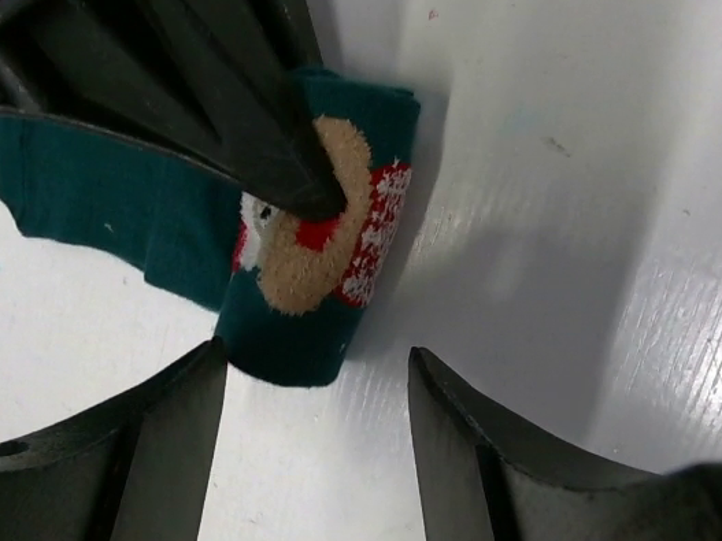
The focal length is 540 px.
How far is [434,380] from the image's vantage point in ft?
0.37

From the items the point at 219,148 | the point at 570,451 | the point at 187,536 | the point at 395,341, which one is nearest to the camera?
the point at 570,451

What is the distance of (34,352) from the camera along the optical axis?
25.2 cm

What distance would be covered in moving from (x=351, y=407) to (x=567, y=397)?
2.67 inches

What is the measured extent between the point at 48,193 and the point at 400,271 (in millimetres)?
157

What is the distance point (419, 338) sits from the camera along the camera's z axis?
0.536 feet

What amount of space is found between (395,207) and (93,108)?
0.08 metres

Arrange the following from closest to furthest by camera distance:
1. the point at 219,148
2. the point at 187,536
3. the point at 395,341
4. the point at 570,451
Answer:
the point at 570,451, the point at 187,536, the point at 219,148, the point at 395,341

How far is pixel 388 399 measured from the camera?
6.72 inches

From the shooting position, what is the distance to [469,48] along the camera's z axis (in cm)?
14.7

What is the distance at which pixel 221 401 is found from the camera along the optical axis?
0.14 metres

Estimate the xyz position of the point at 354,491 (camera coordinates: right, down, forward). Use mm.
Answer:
(-2, 76, 180)

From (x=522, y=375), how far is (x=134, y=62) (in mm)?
127

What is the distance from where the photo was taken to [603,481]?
6.3 cm

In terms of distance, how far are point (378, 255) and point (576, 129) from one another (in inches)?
2.35

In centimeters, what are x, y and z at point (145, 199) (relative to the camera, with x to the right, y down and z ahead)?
(-8.1, -2.7, 19.9)

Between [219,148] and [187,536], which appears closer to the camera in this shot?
[187,536]

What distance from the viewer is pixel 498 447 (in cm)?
8.0

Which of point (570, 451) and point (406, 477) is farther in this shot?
point (406, 477)

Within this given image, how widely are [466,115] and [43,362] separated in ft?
0.74

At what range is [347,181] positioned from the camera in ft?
0.47

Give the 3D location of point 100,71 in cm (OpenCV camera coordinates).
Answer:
(-6.3, -4.8, 12.8)

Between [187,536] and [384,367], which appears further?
[384,367]
